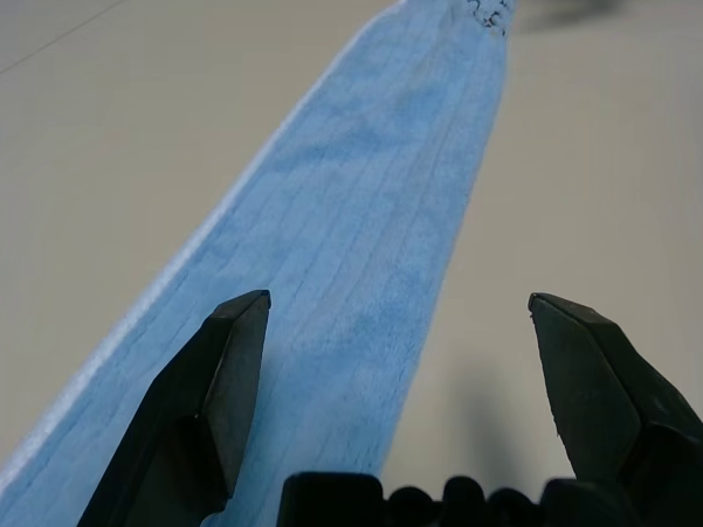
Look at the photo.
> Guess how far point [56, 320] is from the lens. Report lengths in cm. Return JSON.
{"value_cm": 21.1}
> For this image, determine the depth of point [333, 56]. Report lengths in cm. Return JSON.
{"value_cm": 34.5}
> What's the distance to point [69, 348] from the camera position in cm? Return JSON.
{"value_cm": 20.1}
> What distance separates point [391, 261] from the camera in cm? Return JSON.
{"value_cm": 20.1}
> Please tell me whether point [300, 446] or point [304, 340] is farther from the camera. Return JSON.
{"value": "point [304, 340]"}
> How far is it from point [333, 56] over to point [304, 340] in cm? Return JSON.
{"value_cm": 24.8}
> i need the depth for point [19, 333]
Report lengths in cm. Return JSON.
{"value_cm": 20.9}
